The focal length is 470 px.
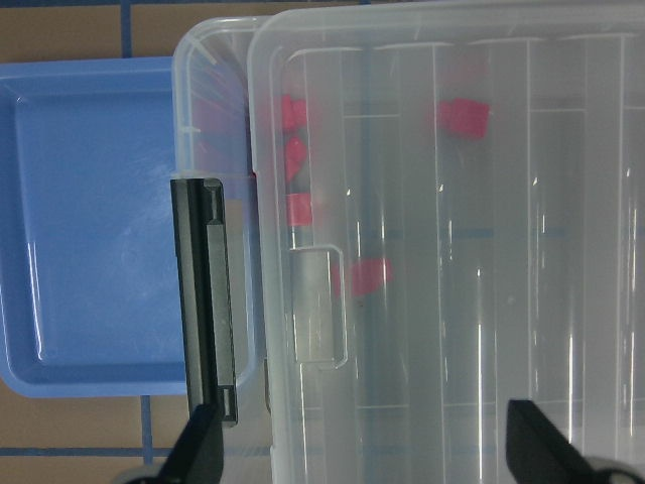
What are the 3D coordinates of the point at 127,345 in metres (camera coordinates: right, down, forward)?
(-0.210, 0.108, 0.496)

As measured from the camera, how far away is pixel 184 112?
30.7 cm

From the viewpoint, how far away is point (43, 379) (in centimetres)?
48.5

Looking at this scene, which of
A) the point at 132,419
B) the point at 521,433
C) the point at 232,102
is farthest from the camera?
the point at 132,419

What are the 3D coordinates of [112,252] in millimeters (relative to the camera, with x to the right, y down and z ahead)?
(-221, 9, 485)

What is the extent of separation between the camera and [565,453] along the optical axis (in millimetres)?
113

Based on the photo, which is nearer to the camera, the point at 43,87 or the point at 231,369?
the point at 231,369

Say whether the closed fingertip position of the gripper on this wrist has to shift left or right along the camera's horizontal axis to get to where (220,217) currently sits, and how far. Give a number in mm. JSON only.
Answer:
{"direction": "left", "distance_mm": 83}

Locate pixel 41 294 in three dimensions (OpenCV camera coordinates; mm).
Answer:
(-298, 54, 491)

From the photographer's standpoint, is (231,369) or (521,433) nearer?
(521,433)

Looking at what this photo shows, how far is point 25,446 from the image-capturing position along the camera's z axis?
1.674 ft

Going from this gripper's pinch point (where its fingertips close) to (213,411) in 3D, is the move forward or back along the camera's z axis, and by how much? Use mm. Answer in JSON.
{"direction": "back", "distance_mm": 22}

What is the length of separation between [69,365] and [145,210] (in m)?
0.19

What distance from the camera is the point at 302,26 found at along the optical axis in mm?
295

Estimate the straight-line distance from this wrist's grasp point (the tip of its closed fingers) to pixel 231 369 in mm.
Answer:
183

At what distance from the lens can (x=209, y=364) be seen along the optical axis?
12.52 inches

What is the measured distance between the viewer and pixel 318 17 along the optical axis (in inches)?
11.56

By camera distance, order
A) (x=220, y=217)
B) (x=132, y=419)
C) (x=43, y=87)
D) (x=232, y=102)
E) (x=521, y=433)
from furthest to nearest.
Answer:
(x=132, y=419) → (x=43, y=87) → (x=232, y=102) → (x=220, y=217) → (x=521, y=433)

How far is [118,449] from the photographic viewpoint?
50.9 cm

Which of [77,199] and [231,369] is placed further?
[77,199]

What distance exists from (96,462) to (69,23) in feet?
1.52

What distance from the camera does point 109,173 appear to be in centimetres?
47.7

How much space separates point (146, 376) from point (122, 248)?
5.34 inches

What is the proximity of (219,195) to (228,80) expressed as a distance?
108 mm

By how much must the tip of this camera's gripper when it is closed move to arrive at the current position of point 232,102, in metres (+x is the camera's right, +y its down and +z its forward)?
(-0.089, -0.175, 0.227)

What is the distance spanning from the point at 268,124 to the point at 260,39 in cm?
5.7

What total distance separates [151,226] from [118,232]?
1.40 inches
